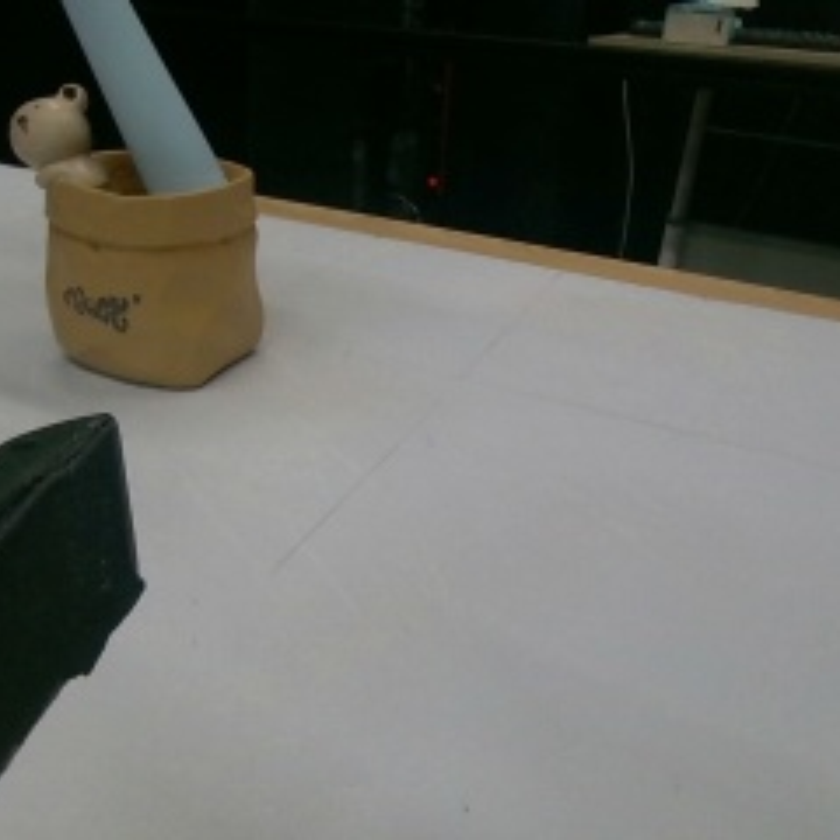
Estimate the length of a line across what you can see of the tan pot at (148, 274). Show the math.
Physical size ≈ 7.8 cm
Edges: (47, 269), (253, 269)
Size in the image = 253 - 47 = 206 px
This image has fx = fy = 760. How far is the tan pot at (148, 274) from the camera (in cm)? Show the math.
Distance = focal length * physical size / size in the image = 760 * 7.8 / 206 = 28.8 cm
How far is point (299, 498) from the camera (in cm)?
24.3
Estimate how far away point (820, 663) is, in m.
0.191
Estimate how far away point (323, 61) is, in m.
1.553
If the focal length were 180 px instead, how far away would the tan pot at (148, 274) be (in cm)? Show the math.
Distance = focal length * physical size / size in the image = 180 * 7.8 / 206 = 6.8 cm
